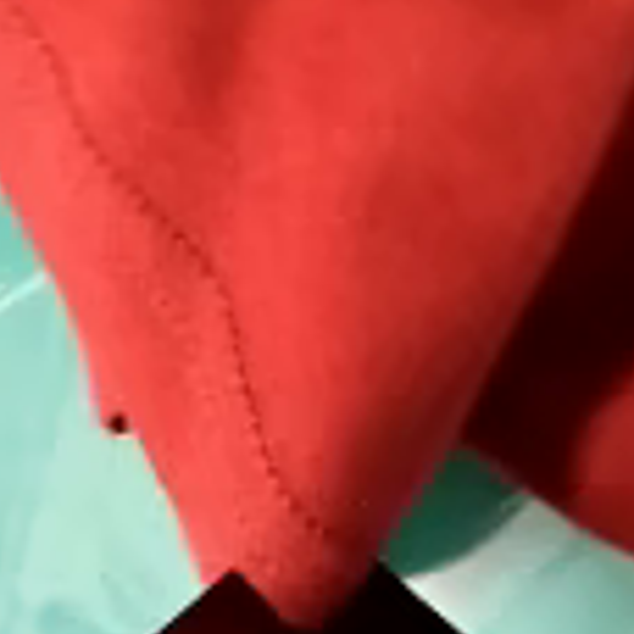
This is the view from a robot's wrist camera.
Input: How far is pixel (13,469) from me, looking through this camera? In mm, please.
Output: approx. 259 mm
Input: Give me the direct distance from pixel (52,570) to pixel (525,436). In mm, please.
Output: approx. 126 mm
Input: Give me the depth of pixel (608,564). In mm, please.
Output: approx. 184 mm
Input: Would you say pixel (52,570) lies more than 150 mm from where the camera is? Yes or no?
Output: yes
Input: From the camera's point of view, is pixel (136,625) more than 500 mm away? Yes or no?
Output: no
